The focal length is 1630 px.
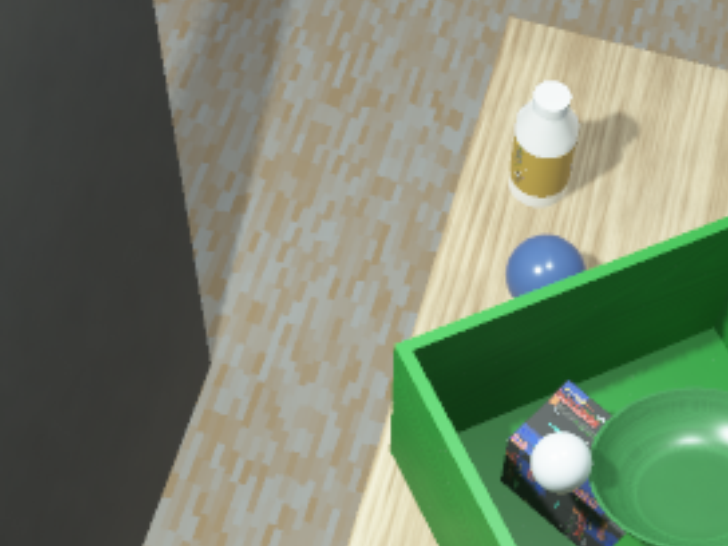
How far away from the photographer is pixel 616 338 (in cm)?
126.7

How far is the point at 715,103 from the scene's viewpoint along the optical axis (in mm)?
1463

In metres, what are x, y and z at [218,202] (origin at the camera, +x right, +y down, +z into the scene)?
(-0.205, -0.102, 2.441)

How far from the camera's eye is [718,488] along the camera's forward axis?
114.0 cm

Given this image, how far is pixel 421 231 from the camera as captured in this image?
7.931 ft

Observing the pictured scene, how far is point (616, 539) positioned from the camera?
1.168 meters

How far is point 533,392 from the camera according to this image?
1282mm

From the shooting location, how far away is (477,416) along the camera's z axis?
1.273 m

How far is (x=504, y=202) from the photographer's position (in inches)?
55.24

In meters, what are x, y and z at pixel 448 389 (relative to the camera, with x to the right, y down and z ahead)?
(0.063, 0.086, 1.209)

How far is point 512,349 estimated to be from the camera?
1200 mm
